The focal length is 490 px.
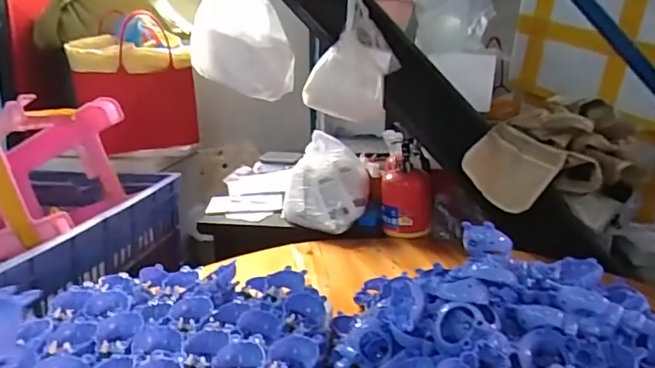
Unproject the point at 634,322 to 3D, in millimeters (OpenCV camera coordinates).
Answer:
(315, 142, 501)

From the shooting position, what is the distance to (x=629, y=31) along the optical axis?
135.7 cm

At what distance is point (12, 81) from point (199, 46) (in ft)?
3.636

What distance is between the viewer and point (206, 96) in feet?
8.006

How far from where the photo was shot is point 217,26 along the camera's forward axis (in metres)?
1.193

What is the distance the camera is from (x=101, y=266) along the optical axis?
1.176m

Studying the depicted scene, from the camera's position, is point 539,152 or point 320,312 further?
point 539,152

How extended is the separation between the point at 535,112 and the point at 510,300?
27.04 inches

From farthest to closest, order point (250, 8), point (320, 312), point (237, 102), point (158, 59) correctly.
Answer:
point (237, 102), point (158, 59), point (250, 8), point (320, 312)

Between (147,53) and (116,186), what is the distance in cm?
54.0

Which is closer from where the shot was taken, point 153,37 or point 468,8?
point 468,8

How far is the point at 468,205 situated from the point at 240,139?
1.383 metres

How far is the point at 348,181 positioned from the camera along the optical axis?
1337mm

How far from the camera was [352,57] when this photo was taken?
119.9cm

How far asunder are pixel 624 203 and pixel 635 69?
0.467 meters

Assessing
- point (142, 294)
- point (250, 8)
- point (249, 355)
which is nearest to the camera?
point (249, 355)

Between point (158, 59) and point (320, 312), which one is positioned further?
point (158, 59)

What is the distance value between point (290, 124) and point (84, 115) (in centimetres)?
119.3

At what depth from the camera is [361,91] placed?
119.7cm

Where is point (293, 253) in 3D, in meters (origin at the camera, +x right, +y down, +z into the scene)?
(-0.084, 0.172, 1.211)

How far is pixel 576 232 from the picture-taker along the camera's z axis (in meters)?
1.159

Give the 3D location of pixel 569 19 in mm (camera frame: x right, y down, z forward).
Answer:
(750, -509, 1510)

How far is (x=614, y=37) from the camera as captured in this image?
4.653 feet
